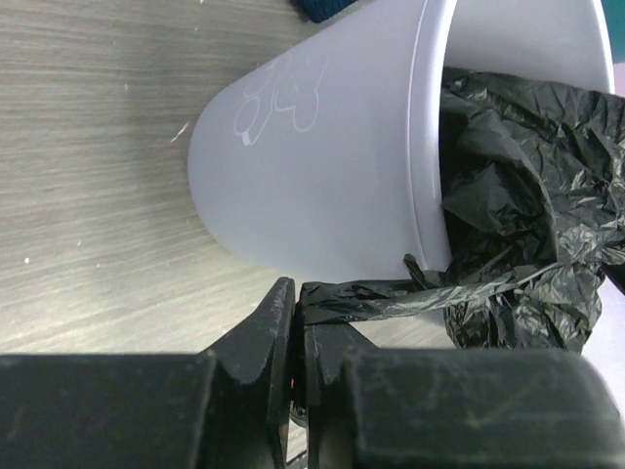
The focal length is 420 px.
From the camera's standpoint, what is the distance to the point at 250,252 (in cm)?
36.4

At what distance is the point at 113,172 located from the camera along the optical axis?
13.39 inches

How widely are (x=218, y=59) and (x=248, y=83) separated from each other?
0.301ft

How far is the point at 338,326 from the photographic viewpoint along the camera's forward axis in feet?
0.324

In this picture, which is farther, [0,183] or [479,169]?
[0,183]

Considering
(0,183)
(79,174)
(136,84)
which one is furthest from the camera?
(136,84)

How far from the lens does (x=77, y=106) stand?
31.9 centimetres

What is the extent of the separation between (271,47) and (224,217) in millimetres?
200

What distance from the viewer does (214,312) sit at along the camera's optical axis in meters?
0.409

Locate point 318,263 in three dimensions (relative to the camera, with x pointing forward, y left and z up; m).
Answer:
(0.267, -0.004, -0.018)

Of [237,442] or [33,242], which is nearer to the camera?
[237,442]

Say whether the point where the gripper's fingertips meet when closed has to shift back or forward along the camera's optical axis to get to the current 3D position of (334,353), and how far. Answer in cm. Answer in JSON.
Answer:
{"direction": "back", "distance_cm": 6.8}

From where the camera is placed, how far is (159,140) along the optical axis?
36.3 centimetres

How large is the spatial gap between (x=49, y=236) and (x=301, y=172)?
8.17 inches

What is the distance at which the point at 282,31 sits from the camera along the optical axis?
442mm

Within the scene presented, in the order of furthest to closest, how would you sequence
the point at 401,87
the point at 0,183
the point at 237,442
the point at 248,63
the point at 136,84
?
the point at 248,63
the point at 136,84
the point at 0,183
the point at 401,87
the point at 237,442

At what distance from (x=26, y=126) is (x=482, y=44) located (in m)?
0.341

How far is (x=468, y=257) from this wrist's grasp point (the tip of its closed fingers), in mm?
83

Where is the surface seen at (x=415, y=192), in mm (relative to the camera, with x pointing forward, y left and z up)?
(176, -43, 17)

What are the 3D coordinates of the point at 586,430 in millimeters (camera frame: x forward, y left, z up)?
(31, -20, -14)

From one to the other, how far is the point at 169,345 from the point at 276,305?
305mm

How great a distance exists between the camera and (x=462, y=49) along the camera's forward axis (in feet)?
1.066

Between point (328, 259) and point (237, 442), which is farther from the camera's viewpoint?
point (328, 259)

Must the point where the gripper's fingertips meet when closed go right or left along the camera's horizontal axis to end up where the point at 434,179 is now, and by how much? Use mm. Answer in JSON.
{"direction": "right", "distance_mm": 54}

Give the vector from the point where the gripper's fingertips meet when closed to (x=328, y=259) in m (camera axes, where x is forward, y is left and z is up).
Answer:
(0.105, -0.015, 0.004)

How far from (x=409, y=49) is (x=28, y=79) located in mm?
277

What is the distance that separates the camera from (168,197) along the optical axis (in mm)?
372
